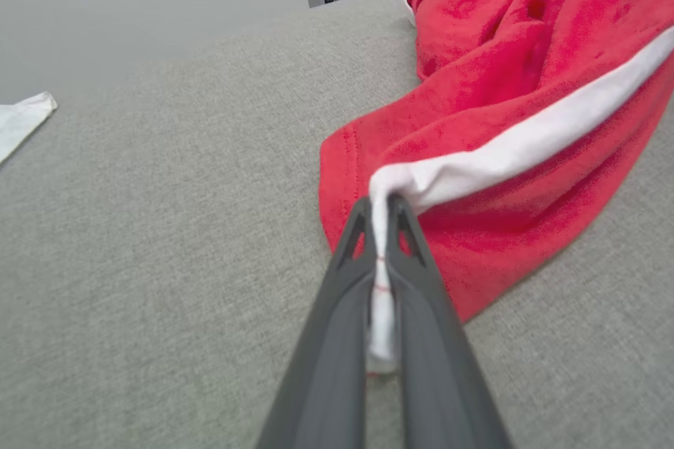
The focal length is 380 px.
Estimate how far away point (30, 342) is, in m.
0.133
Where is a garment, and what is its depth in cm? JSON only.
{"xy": [559, 32], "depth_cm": 17.4}
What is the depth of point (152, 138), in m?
0.211
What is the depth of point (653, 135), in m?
0.180
